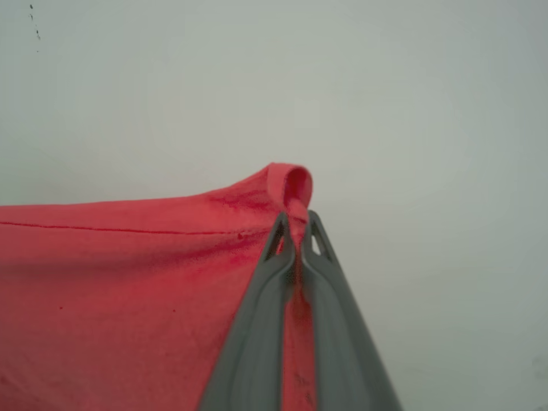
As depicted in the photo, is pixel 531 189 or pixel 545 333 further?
pixel 545 333

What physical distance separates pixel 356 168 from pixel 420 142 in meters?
0.074

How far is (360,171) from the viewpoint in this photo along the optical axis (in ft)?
1.001

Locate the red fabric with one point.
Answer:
(77, 297)

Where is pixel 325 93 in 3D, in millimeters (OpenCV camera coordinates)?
(59, -130, 317)

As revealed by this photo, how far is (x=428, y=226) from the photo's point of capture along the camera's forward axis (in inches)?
12.20

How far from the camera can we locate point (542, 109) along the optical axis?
298mm

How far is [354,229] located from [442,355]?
0.230 metres

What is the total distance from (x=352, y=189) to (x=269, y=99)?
145 mm

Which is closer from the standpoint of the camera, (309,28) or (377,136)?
(377,136)

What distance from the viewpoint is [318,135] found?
0.301m

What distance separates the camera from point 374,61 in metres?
0.320

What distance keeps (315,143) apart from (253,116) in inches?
3.32

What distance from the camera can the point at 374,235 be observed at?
1.075ft

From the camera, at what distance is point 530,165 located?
0.291 meters

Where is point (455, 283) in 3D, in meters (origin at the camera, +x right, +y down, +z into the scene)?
(0.225, 0.097, 0.328)

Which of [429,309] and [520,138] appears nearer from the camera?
[520,138]

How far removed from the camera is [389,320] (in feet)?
1.198
